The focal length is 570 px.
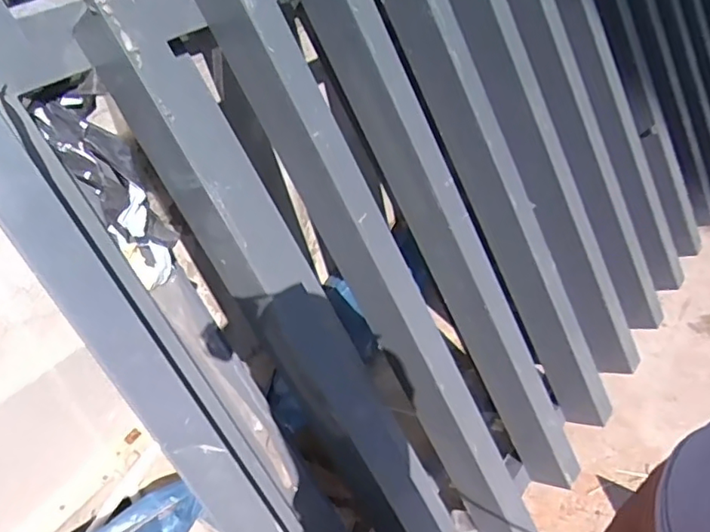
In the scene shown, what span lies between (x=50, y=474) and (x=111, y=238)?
875 millimetres

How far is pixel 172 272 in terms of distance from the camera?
0.87m

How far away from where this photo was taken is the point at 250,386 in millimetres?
986

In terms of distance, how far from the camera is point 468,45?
119.8 centimetres

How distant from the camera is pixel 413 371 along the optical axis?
109.1 cm

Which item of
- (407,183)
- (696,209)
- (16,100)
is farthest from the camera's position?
(696,209)

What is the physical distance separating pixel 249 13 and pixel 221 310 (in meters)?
0.96

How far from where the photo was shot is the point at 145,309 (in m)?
0.79

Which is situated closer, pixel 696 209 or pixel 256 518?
pixel 256 518

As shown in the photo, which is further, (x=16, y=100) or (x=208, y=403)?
(x=208, y=403)

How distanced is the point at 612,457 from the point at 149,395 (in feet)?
4.05

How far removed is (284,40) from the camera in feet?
2.77

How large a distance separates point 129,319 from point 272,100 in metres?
0.41

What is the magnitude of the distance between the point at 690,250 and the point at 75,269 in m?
2.04

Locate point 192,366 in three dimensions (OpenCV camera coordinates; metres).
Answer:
(-0.241, 0.149, 0.847)

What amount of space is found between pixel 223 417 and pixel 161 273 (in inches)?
9.33

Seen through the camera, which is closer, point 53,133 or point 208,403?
point 53,133

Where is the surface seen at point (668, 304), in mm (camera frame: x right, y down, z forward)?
(1005, 124, 1843)

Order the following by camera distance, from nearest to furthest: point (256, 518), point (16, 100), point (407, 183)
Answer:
point (16, 100), point (256, 518), point (407, 183)

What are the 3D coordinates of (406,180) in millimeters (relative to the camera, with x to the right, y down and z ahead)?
(100, -167, 1122)

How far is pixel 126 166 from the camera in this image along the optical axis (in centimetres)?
82.3

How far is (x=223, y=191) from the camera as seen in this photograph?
2.565ft

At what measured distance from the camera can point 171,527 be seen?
1263 mm
